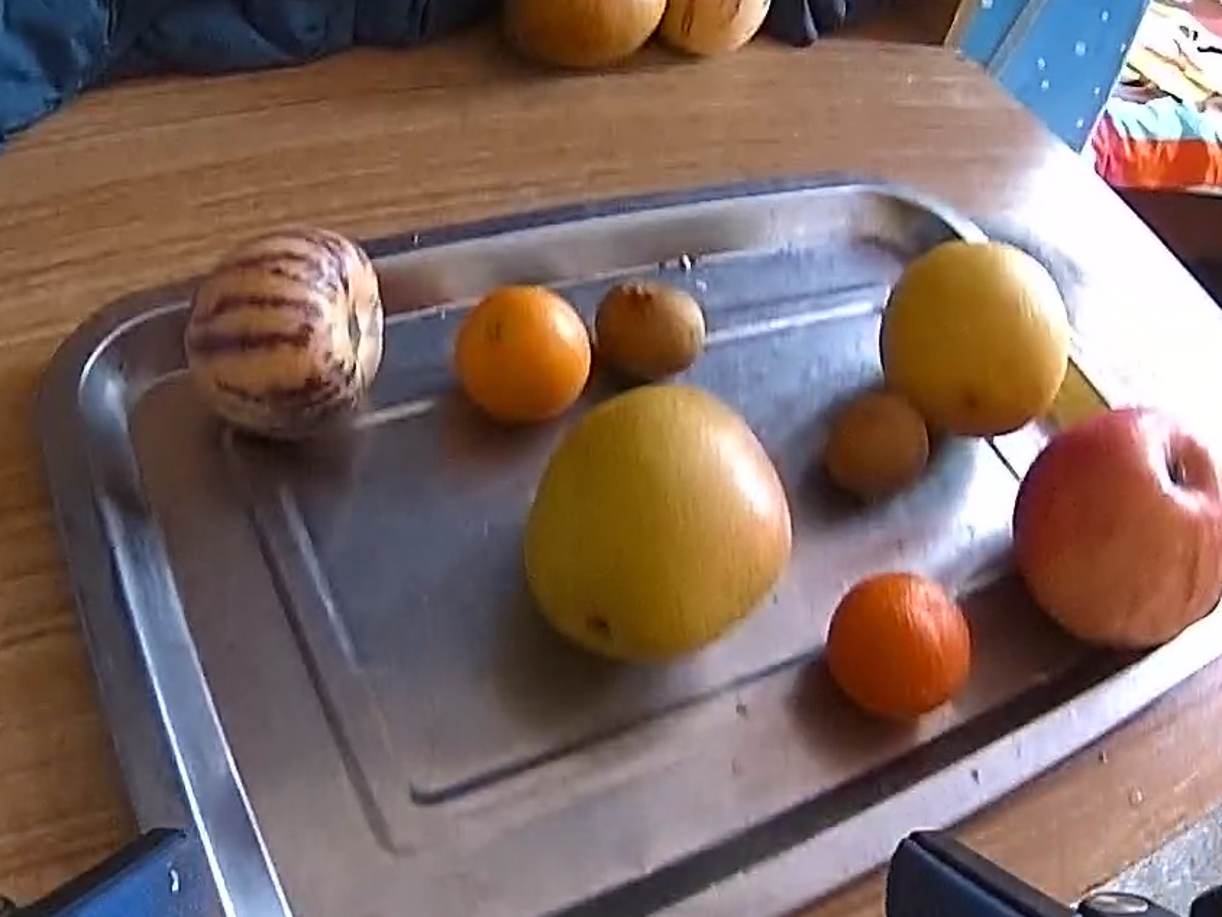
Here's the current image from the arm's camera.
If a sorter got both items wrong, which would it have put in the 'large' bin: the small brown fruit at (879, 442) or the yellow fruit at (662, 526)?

The small brown fruit.

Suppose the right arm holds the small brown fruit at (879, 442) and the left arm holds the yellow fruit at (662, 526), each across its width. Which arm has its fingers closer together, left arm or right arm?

Right arm.

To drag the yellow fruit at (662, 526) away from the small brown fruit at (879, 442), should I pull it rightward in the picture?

No.

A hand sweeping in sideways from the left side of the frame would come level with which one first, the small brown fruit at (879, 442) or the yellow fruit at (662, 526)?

The yellow fruit.

